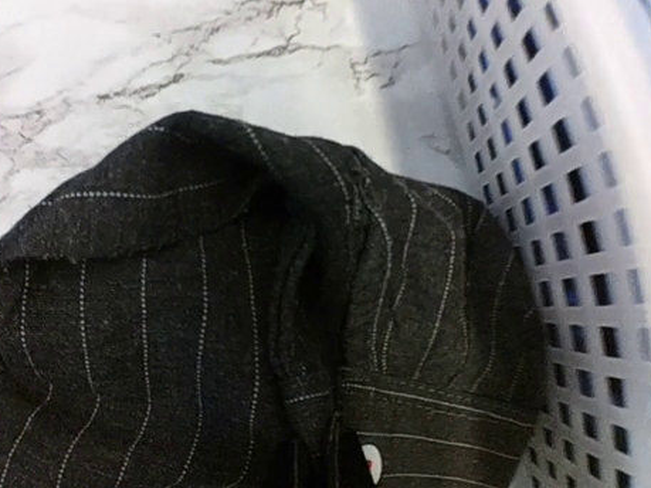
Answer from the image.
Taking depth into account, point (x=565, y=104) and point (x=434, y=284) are 5.9 cm apart.
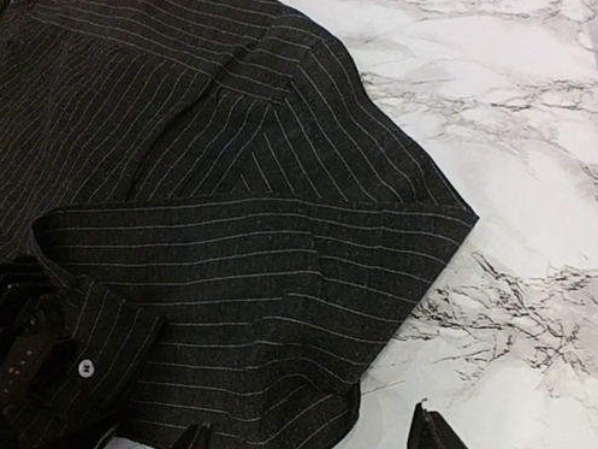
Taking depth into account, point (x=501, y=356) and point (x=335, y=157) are 14.8 cm apart.
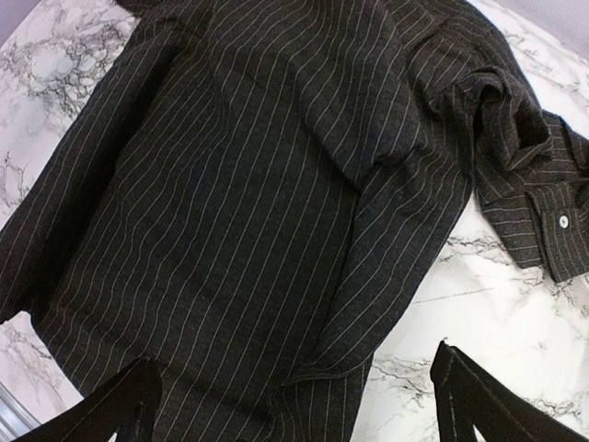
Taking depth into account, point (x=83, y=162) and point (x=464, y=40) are 40.1 cm apart.
